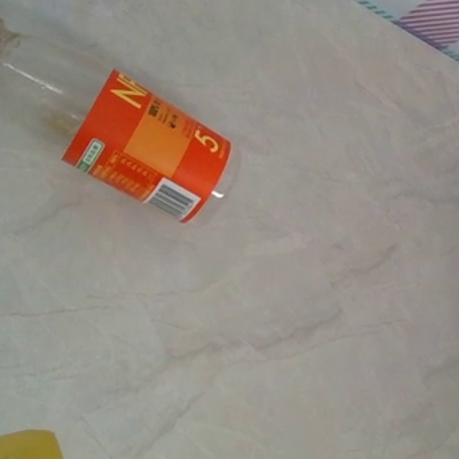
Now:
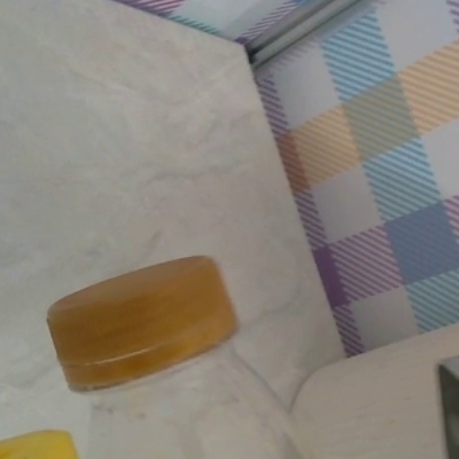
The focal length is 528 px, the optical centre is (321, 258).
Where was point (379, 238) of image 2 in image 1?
out of view
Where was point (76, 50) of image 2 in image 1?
[364, 65]
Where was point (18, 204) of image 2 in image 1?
[291, 187]
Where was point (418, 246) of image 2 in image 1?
out of view
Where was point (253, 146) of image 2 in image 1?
out of view
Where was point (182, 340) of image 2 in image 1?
moved
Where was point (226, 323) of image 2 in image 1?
moved
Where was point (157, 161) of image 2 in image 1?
[407, 179]
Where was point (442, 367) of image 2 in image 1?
moved
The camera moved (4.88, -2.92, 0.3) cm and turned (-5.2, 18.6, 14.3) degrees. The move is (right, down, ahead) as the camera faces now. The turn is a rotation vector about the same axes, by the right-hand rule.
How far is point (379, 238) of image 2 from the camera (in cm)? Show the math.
Match in image 1: out of view, so can't triangulate
Estimated depth ≈ 71.3 cm
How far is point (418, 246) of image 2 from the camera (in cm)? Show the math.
Match in image 1: out of view, so can't triangulate
Estimated depth ≈ 68.6 cm
